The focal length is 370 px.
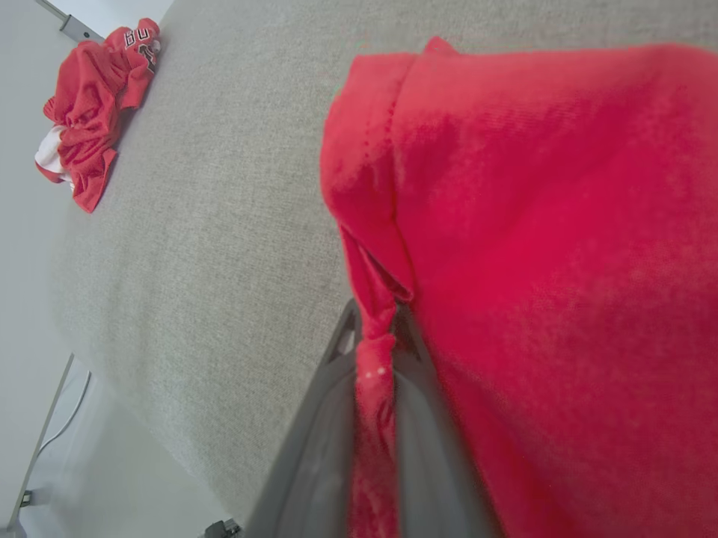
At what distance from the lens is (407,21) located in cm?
16.6

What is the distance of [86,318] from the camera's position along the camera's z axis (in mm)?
317

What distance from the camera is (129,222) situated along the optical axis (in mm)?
297

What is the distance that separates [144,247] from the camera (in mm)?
269

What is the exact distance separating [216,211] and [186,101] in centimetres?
12.6

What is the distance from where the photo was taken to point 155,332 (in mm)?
235

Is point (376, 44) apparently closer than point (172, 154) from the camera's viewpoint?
Yes

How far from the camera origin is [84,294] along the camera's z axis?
0.331 meters

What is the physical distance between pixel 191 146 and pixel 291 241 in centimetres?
14.2

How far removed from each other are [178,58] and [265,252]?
254 millimetres

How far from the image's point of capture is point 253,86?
0.763 feet

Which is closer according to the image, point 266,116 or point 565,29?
point 565,29

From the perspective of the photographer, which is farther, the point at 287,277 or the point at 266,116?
the point at 266,116

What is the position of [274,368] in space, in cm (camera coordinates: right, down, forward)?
(-3.7, 4.3, 15.9)

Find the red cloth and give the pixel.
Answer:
[621, 262]

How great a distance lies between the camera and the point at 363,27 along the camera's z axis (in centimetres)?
18.4

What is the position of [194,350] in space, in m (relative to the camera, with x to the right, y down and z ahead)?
(-0.089, 0.044, 0.202)

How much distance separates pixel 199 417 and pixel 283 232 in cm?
10.4
